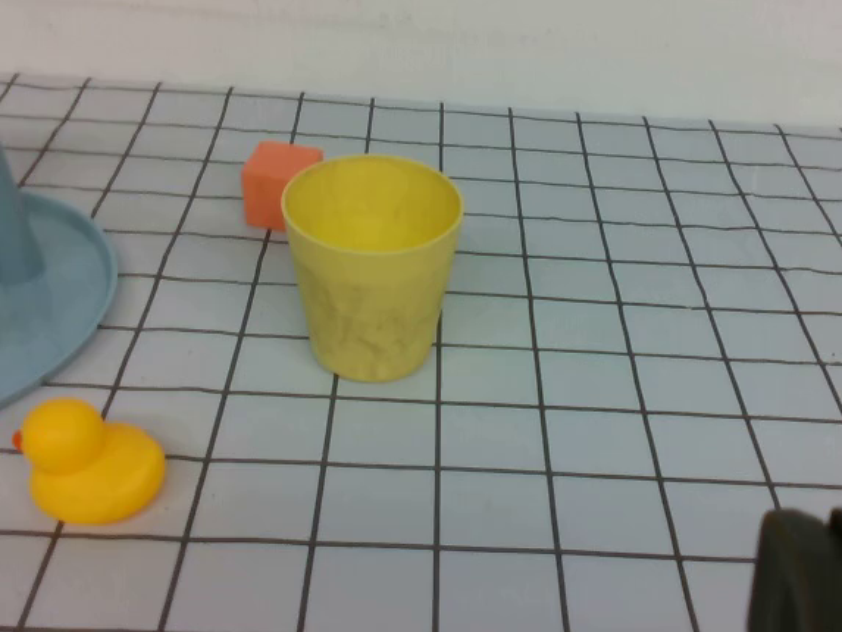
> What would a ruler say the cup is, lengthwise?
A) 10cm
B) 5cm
A
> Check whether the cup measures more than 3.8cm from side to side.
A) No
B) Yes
B
